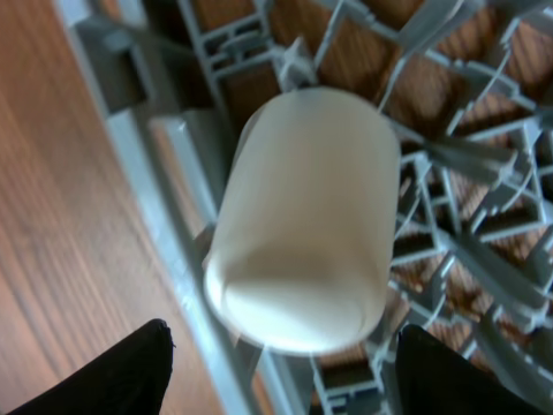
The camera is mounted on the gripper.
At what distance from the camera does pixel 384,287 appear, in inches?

Approximately 4.4 in.

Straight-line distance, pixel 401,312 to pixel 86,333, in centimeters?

Approximately 21.4 cm.

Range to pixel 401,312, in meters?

Approximately 0.203 m.

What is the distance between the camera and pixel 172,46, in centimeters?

Approximately 16.8 cm.

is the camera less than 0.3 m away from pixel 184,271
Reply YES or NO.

YES.

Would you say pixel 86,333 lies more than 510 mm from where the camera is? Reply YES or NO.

NO.

